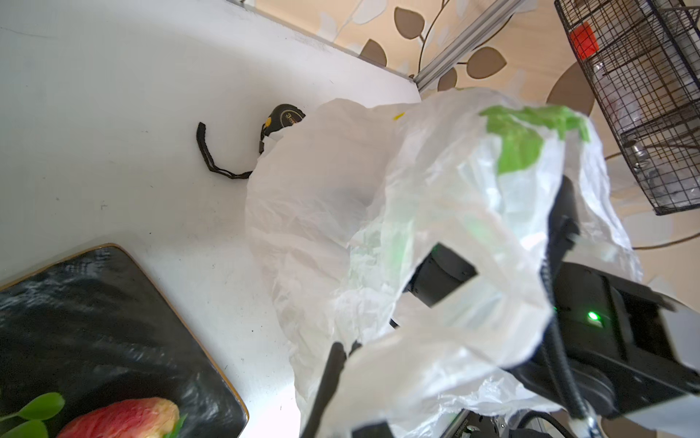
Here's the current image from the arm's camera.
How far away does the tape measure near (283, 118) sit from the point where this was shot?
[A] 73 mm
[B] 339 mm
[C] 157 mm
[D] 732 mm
B
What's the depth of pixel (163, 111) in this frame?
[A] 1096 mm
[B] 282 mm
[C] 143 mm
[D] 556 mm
B
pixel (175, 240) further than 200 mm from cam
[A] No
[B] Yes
B
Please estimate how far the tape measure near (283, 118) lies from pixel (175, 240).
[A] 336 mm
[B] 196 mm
B
